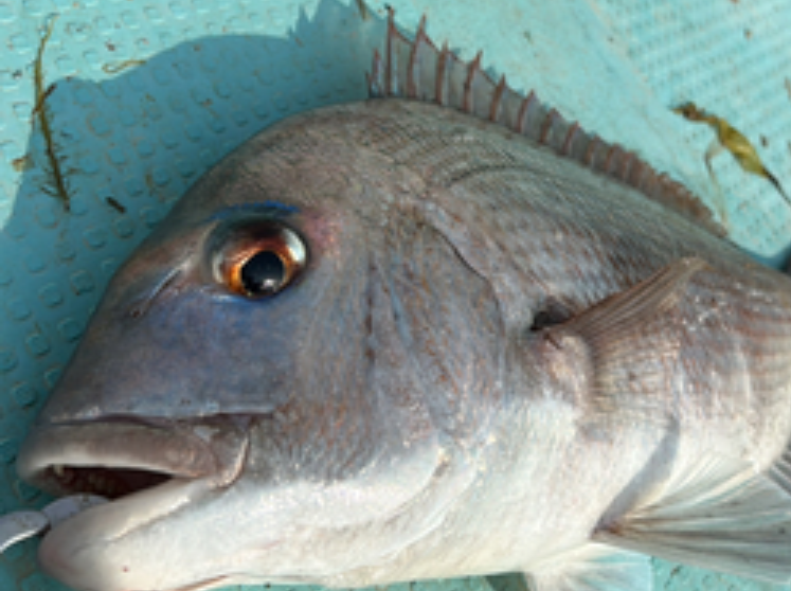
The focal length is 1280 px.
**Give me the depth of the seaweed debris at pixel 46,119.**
0.481 m

